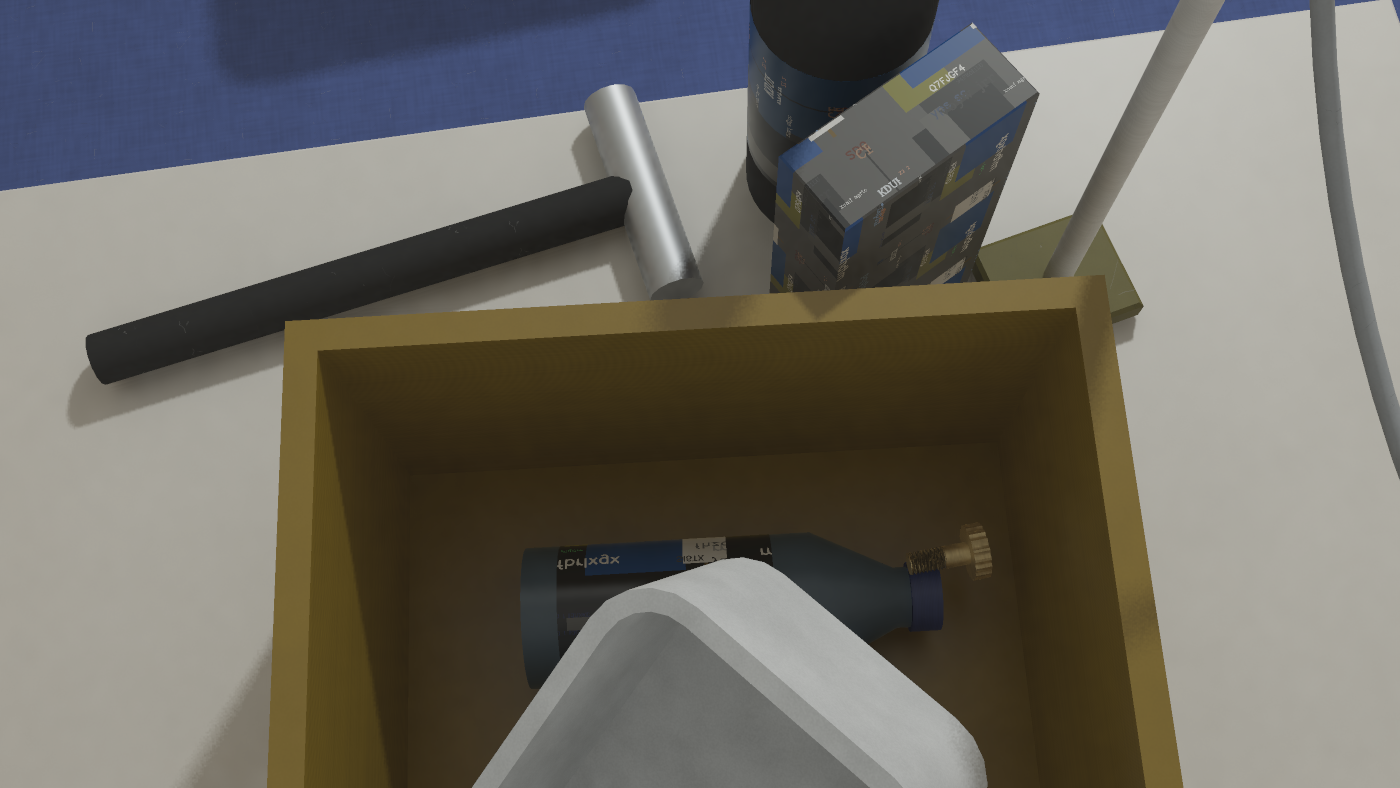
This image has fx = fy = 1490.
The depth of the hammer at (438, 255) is 71.2 cm.
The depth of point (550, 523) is 69.1 cm.
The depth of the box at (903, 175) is 53.4 cm.
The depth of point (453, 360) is 55.8 cm.
